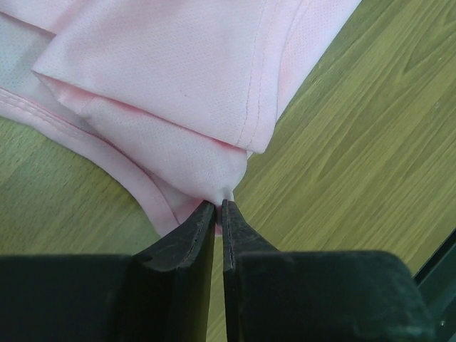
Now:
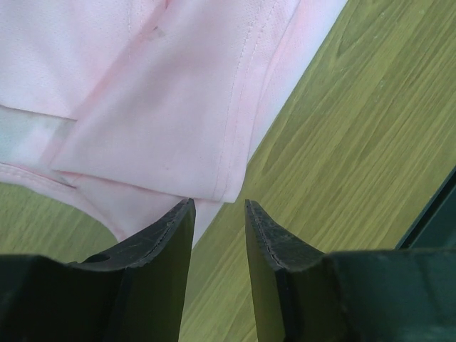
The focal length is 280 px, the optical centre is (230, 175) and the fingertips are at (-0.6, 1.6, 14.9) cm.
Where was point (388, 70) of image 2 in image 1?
[445, 92]
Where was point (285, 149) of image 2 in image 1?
[342, 157]
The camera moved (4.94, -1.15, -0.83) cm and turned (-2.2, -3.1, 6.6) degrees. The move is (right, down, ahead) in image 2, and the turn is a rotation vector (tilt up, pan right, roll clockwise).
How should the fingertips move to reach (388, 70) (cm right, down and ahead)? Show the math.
Same point in image 1: (445, 92)
Lens distortion: small
With the camera's turn undone = (445, 92) rotated by (2.2, 3.1, -6.6) degrees = (461, 50)
Shift in x = 461 - 388 = 73 px
Pixels from centre = 461 - 230 = 231 px
Depth = (focal length * move right - pixels from centre * move ahead) / shift = (280 * 4.94 - 231 * (-0.83)) / 73 = (1383.2 - (-191.73)) / 73 = 1574.93 / 73 = 21.6 cm
Right of the camera ~ 12.5 cm
Down from the camera ~ -8.2 cm
Offset = (right, down, depth) - fingertips = (12.5, -8.2, 21.6) - (-0.6, 1.6, 14.9) = (13.1, -9.8, 6.7) cm
Between the fingers? no
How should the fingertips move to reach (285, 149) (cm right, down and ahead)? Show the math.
Same point in image 1: (342, 157)
Lens distortion: small
With the camera's turn undone = (342, 157) rotated by (2.2, 3.1, -6.6) degrees = (357, 132)
Shift in x = 357 - 285 = 72 px
Pixels from centre = 357 - 230 = 127 px
Depth = (focal length * move right - pixels from centre * move ahead) / shift = (280 * 4.94 - 127 * (-0.83)) / 72 = (1383.2 - (-105.41)) / 72 = 1488.61 / 72 = 20.7 cm
Right of the camera = (x - centre x) * depth / focal length = (285 - 230) * 20.7 / 280 = 4.1 cm
Down from the camera = (y - centre y) * depth / focal length = (149 - 175) * 20.7 / 280 = -1.9 cm
Offset = (right, down, depth) - fingertips = (4.1, -1.9, 20.7) - (-0.6, 1.6, 14.9) = (4.7, -3.5, 5.8) cm
Between the fingers? no
